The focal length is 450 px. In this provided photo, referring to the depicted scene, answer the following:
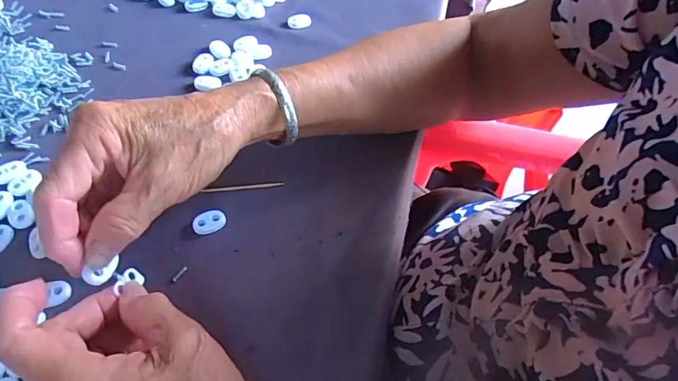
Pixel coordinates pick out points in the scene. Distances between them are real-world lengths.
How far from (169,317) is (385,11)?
0.392 m

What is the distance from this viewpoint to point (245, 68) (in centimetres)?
40.7

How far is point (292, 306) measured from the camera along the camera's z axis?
0.960 feet

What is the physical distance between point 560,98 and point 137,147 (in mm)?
304

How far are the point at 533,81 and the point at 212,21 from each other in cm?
30.3

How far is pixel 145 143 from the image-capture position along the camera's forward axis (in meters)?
0.234

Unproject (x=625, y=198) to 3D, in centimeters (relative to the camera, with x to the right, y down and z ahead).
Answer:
(13.8, 0.4, 21.6)

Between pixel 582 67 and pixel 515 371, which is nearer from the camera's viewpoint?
pixel 515 371

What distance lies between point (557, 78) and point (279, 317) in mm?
269

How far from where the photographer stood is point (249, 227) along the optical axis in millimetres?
321

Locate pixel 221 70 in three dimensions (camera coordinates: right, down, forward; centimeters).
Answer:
(-10.5, -10.7, 40.3)

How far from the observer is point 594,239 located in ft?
0.736

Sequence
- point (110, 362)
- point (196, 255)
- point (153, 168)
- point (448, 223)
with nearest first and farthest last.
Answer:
point (110, 362)
point (153, 168)
point (196, 255)
point (448, 223)

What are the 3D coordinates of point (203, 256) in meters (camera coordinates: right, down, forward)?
(-0.092, 0.045, 0.308)

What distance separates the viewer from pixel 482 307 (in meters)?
0.268

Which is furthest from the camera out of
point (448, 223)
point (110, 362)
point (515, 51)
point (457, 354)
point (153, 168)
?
point (448, 223)

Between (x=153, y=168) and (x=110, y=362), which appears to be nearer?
(x=110, y=362)

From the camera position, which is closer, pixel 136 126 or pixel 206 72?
pixel 136 126

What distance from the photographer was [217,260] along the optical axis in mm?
307

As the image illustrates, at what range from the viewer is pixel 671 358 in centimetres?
16.6

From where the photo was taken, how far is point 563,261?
0.230 metres

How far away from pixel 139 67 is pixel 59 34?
0.088m

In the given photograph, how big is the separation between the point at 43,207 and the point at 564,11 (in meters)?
0.317
